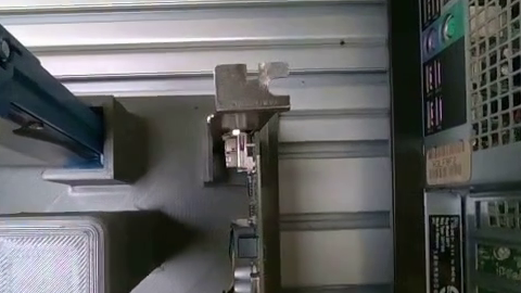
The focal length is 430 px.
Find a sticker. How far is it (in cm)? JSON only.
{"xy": [448, 162], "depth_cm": 19.2}
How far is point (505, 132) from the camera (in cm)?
15.5
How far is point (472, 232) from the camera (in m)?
0.208
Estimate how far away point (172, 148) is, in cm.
23.1
